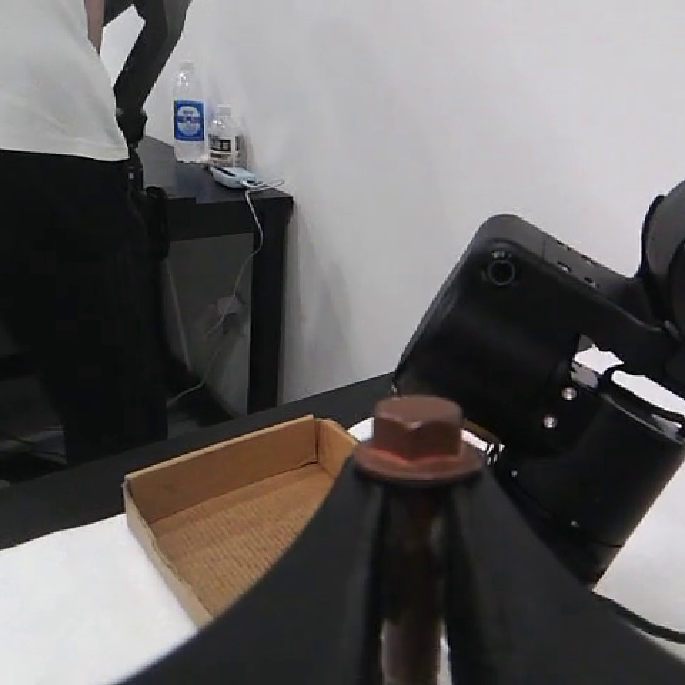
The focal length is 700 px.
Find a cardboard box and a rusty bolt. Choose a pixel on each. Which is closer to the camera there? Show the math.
Cardboard box: pixel (227, 500), depth ≈ 51.9 cm
Rusty bolt: pixel (417, 431), depth ≈ 10.4 cm
Depths: 10.4 < 51.9
Closer to the camera: rusty bolt
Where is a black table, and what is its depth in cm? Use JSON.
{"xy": [213, 207], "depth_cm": 145.6}
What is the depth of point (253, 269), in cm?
158.7
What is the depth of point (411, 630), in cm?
10.9
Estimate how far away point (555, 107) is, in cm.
86.7
